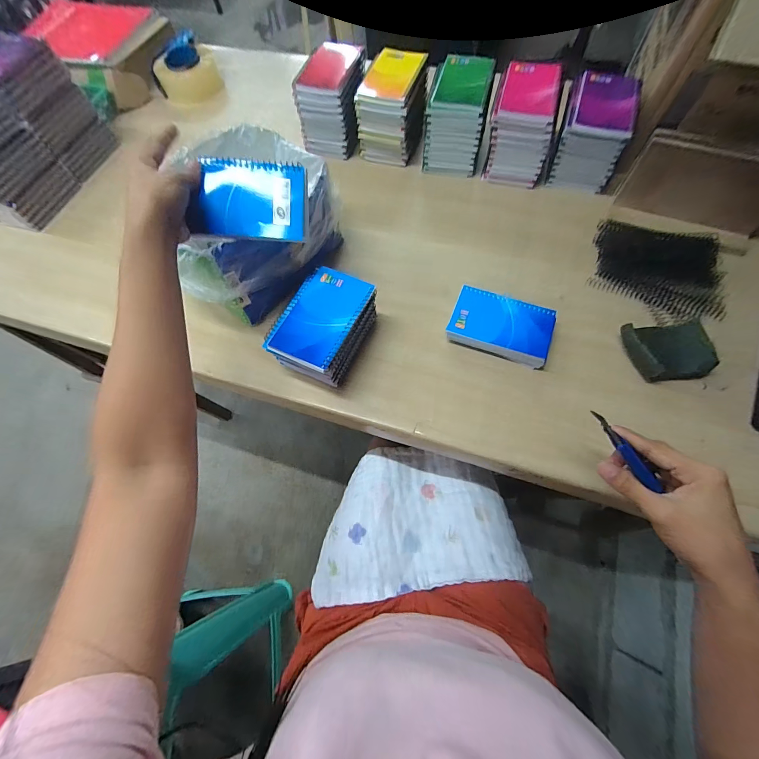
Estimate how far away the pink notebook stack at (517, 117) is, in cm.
56.7
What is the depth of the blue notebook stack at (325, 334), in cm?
44.6
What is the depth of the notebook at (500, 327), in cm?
46.2
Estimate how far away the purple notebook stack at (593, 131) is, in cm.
54.2
